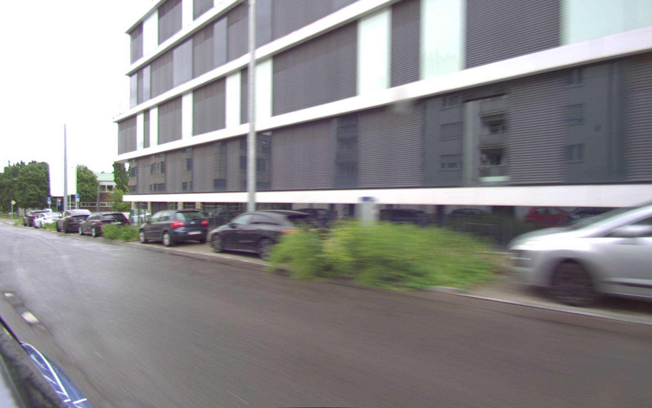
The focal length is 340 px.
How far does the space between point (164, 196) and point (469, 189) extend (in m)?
21.2

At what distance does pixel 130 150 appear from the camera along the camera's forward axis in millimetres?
29731

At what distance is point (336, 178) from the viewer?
1427 cm

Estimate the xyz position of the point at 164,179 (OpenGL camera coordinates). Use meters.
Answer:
(-11.57, 1.72, -25.08)

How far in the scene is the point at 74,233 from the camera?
80.2 ft

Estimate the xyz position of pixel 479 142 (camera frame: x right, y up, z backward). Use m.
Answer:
(5.81, 2.14, -12.41)

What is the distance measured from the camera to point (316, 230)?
779 centimetres

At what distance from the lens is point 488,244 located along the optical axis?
7.55 meters

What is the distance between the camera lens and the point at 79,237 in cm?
2100

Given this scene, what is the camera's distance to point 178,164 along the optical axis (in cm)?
2379

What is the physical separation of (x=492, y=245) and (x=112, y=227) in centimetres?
1809

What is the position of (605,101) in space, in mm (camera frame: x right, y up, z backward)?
(7164, 2472, -8510)

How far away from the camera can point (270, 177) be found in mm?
17065

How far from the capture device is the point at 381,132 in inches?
506

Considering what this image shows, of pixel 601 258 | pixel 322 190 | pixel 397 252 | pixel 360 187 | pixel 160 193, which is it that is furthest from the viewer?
pixel 160 193

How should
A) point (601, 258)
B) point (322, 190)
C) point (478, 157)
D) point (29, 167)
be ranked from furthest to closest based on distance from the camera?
1. point (29, 167)
2. point (322, 190)
3. point (478, 157)
4. point (601, 258)

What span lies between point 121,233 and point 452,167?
16.0 m

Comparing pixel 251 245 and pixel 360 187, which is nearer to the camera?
pixel 251 245

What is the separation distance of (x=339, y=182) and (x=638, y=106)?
30.2ft

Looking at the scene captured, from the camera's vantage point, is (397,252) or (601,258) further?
(397,252)

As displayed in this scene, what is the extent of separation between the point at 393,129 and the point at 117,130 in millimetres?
29454

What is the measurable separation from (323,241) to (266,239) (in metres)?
2.60

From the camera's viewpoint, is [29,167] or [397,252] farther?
[29,167]
